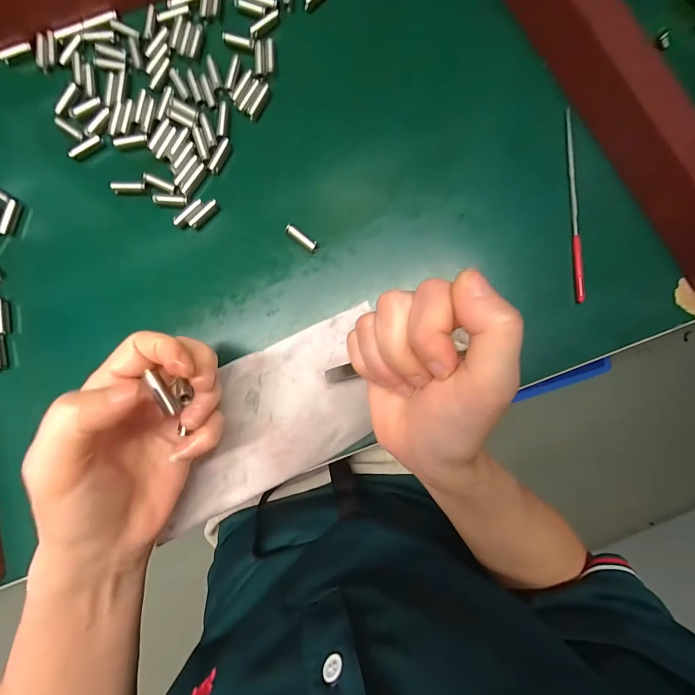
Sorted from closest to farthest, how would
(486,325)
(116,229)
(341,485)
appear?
(486,325) < (341,485) < (116,229)

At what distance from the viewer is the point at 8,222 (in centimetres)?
24.6

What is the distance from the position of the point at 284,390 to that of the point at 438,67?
19.94 inches

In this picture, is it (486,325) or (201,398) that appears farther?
(201,398)

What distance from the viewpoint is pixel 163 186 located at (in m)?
0.249

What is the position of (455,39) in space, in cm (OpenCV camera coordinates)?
(14.1, -40.3, 44.3)

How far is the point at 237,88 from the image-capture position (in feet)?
0.810

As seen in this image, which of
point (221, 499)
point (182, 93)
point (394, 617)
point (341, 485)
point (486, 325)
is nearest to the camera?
point (486, 325)

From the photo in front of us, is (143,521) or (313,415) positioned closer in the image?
(143,521)

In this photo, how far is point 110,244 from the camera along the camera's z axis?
0.592 meters

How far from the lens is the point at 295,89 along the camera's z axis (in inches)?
20.27

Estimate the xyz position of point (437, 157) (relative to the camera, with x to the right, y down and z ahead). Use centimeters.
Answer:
(13.8, -29.1, 51.8)

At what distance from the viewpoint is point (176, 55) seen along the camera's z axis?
25.0cm

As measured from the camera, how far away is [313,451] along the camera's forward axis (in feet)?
0.735

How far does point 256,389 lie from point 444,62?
513mm

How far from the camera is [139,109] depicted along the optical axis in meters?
0.249

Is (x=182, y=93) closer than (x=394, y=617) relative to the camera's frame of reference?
No

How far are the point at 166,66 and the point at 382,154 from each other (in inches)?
14.79

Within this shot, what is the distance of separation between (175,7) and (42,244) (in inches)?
17.55

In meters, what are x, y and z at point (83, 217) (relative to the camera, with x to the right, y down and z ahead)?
(-0.422, -0.208, 0.542)

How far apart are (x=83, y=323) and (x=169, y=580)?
439mm

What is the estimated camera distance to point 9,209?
24.5cm

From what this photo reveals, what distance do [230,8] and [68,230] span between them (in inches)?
18.00
